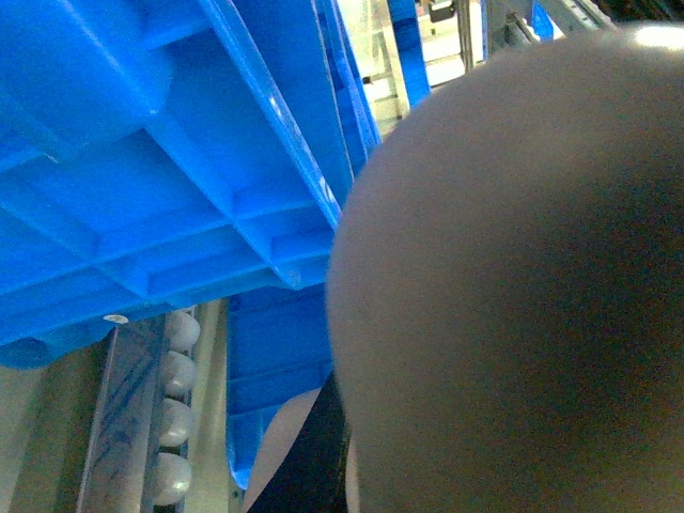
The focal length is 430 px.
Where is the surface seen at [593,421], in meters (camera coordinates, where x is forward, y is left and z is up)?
(0.047, -0.027, -0.018)

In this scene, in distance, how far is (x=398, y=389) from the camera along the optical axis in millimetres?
58

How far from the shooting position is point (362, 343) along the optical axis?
61mm

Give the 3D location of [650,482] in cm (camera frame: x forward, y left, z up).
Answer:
(4.6, -3.3, -2.4)

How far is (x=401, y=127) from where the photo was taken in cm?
6.4

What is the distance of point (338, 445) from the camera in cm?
7.2

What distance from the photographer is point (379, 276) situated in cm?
5.9

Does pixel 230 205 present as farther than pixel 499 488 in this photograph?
Yes

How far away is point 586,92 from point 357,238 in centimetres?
3.3

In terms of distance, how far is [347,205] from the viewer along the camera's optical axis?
0.219 ft

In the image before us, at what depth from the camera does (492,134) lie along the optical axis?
0.174 ft

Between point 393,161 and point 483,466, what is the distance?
0.041 metres

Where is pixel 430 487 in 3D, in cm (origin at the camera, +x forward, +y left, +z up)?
(5.6, -1.0, -2.9)

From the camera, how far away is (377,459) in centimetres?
6.2

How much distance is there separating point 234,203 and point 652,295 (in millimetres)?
98

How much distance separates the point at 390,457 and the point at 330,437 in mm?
17

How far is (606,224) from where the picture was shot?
47 mm

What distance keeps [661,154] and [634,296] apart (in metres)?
0.016

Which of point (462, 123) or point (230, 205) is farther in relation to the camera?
point (230, 205)

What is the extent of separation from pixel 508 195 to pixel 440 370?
2.3cm

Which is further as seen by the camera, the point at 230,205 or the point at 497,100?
the point at 230,205
